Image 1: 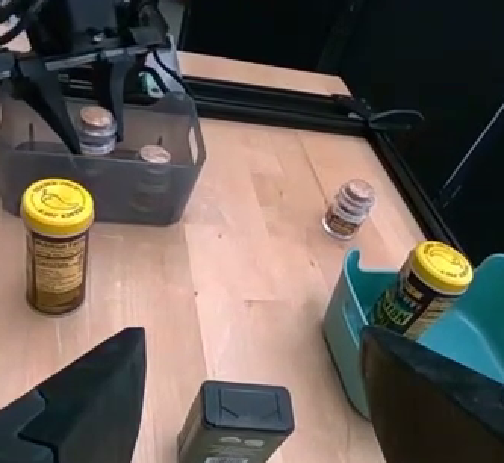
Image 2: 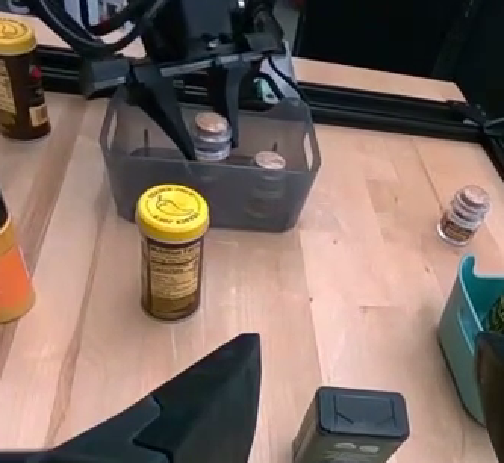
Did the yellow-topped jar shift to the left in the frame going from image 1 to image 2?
no
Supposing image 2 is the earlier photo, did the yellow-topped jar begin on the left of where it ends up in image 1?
no
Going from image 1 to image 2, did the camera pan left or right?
left
